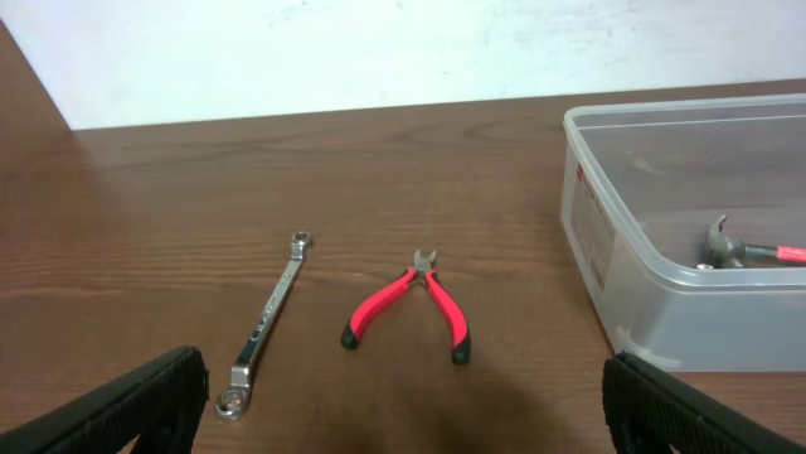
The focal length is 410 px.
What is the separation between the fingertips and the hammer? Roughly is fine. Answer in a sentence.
The hammer is located 13 inches from the end effector's fingertips.
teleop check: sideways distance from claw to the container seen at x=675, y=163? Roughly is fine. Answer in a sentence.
Laterally, the container lies away from the gripper tips by 9 inches right.
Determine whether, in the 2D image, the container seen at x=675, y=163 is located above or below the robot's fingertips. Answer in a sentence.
In the 2D image, the container seen at x=675, y=163 is above the robot's fingertips.
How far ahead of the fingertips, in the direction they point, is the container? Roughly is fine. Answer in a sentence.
The fingertips would draw level with the container after a forward move of 10 inches.
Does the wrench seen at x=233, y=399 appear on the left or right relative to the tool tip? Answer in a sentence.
In this image, the wrench seen at x=233, y=399 sits on the gripper's left.
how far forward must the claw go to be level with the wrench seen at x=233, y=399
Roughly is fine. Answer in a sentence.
Along the tool axis, the wrench seen at x=233, y=399 sits beyond the tool tip by 4 inches.
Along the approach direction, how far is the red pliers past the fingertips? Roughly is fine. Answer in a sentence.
The remaining forward travel before the fingers are even with the red pliers is 7 inches.
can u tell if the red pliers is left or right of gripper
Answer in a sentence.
To reach the red pliers, the hand has to go left.
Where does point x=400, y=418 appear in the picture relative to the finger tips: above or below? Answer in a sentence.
Point x=400, y=418 appears below the finger tips in the picture.
